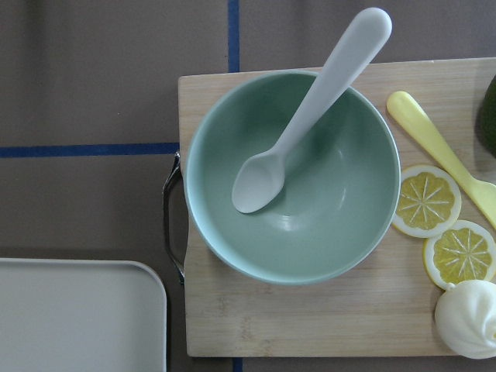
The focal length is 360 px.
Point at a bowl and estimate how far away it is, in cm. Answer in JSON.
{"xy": [329, 216], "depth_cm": 26.5}
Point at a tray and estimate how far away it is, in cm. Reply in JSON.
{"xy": [370, 311], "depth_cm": 29.4}
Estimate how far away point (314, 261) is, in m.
0.241
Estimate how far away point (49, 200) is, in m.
0.330
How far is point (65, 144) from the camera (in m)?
0.329
